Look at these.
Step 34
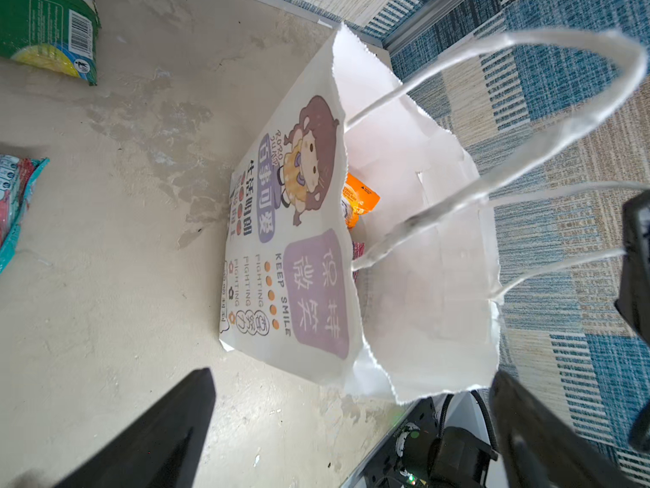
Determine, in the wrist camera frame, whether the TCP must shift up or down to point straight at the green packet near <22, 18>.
up
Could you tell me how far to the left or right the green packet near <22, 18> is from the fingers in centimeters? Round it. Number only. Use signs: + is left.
+28
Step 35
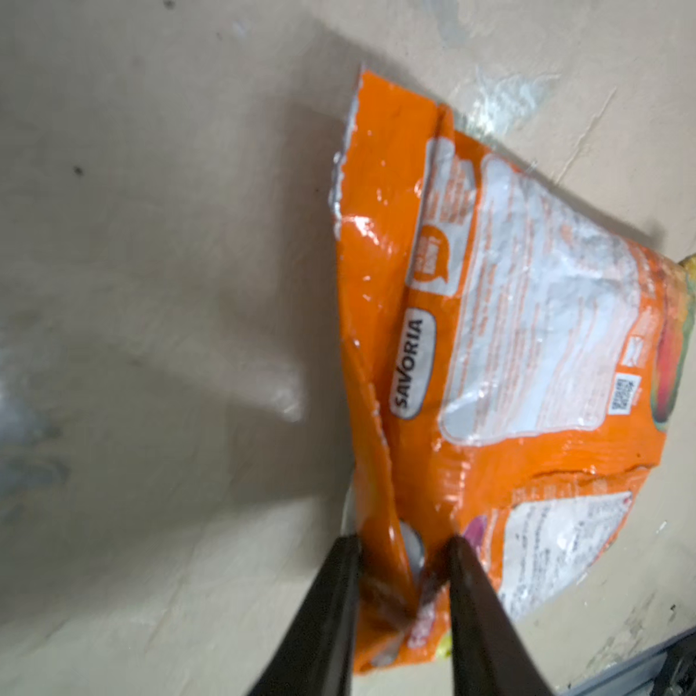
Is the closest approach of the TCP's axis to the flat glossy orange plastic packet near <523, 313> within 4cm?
no
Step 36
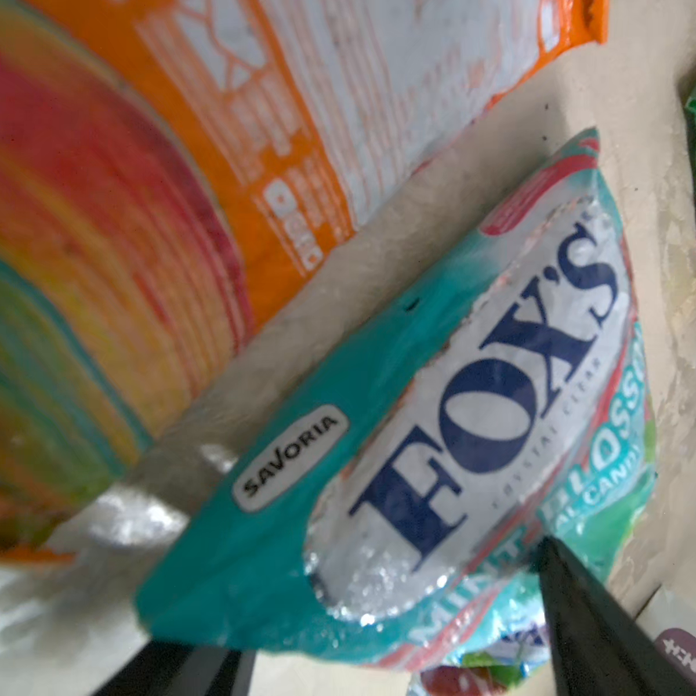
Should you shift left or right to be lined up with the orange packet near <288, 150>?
left
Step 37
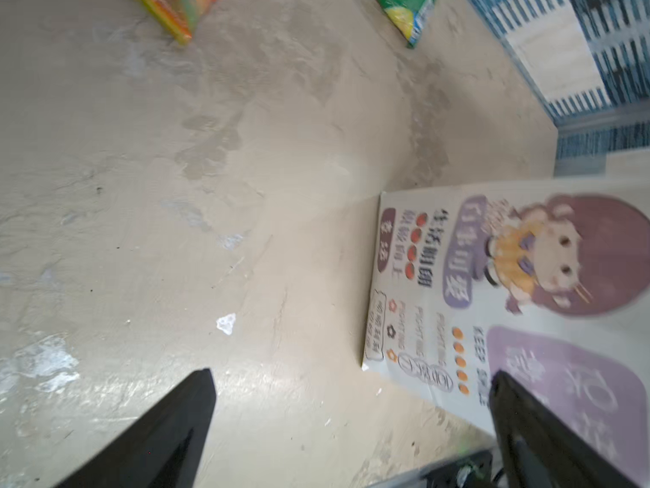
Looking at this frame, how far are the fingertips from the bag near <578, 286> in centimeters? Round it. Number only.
16
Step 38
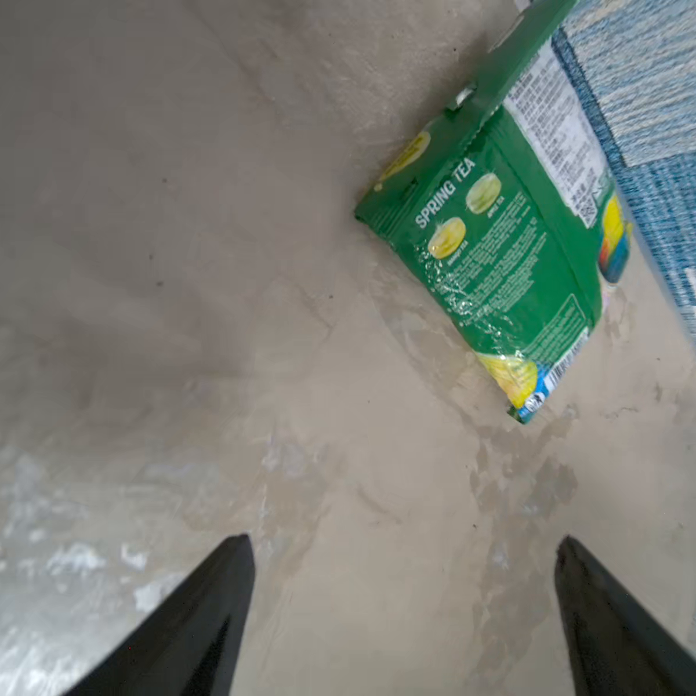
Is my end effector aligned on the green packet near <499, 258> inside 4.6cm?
no
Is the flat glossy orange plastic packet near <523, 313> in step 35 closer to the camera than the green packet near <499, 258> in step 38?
yes
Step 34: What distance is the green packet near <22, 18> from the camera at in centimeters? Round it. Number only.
25
